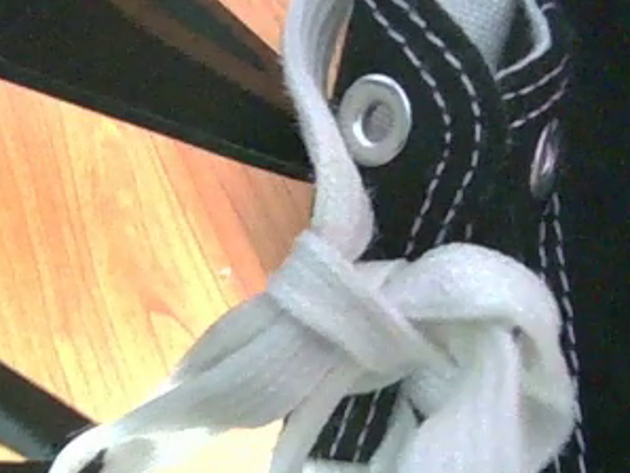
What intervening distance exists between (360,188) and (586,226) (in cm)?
3.6

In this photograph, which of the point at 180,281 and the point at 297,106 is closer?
the point at 297,106

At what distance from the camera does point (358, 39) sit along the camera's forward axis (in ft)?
0.316

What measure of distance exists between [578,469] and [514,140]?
4.2 cm

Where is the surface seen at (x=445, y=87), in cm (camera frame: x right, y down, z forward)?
(1.4, -1.6, 9.2)

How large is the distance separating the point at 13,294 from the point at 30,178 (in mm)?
38

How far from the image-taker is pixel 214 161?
0.204m

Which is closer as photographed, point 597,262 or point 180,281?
point 597,262

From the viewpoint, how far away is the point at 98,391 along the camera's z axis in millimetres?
227

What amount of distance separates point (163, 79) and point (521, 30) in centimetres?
4.0

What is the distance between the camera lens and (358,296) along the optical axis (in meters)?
0.086

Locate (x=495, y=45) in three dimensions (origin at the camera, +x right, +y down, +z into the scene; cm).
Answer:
(2.0, -2.1, 9.7)

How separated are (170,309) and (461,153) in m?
0.131

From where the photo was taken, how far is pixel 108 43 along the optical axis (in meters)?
0.085

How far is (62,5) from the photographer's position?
0.081 metres

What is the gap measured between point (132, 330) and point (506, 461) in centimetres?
15.1

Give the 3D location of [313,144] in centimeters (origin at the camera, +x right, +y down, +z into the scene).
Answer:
(0.0, -1.0, 9.5)

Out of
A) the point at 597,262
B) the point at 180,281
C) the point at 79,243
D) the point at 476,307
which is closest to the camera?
the point at 476,307

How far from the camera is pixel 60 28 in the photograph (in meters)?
0.082

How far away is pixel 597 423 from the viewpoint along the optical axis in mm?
110

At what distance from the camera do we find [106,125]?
0.235 m

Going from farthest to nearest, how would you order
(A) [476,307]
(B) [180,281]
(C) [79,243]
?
1. (C) [79,243]
2. (B) [180,281]
3. (A) [476,307]

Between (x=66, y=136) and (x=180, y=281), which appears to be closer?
(x=180, y=281)
